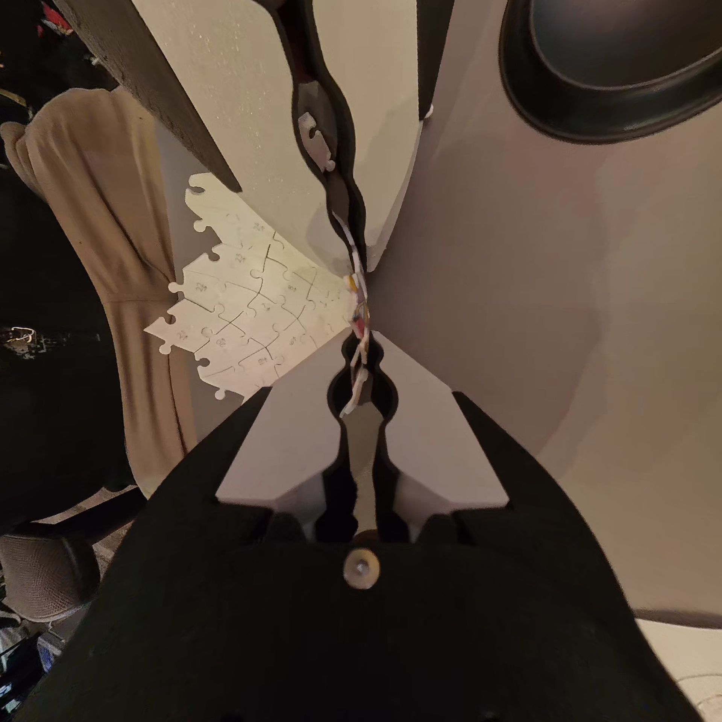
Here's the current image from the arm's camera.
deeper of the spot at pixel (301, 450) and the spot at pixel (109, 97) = The spot at pixel (109, 97).
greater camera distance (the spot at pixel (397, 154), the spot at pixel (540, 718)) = The spot at pixel (397, 154).
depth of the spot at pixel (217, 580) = 4.8 centimetres.
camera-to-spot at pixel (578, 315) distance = 12.6 centimetres.
